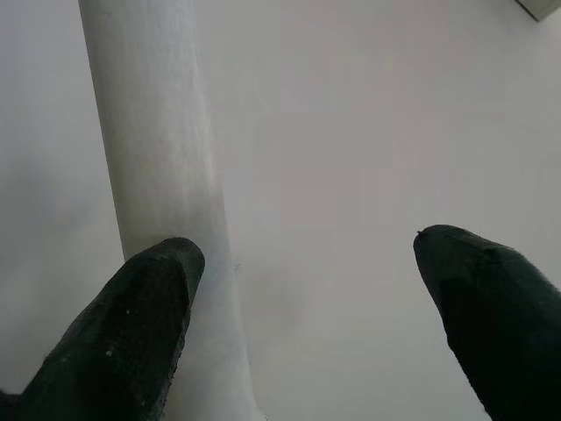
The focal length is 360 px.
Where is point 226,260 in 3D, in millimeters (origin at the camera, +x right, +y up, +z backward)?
(-18, -15, -111)

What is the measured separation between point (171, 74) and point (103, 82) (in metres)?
0.02

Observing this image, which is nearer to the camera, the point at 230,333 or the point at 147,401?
the point at 147,401

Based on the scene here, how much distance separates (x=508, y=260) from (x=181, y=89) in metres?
0.09

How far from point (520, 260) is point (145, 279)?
75 millimetres

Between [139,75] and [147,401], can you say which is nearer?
[147,401]

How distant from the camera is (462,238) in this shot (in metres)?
0.08

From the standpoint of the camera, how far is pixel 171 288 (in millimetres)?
77

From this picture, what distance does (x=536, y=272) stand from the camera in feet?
0.23

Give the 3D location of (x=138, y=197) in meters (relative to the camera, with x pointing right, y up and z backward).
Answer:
(-0.040, 0.003, -0.098)

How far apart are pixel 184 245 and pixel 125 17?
0.06 meters

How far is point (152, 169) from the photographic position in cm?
9.8

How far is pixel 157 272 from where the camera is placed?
0.07 m

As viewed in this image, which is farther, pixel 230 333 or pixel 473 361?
pixel 230 333

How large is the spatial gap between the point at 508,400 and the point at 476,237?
3.4 cm

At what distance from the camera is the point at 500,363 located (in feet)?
0.21

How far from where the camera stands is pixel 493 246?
7.4 centimetres

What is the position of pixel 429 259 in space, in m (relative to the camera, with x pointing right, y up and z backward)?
(0.036, -0.012, -0.090)

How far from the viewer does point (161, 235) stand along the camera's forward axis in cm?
9.9

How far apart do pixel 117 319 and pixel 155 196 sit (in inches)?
1.68

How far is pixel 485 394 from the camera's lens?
73 mm
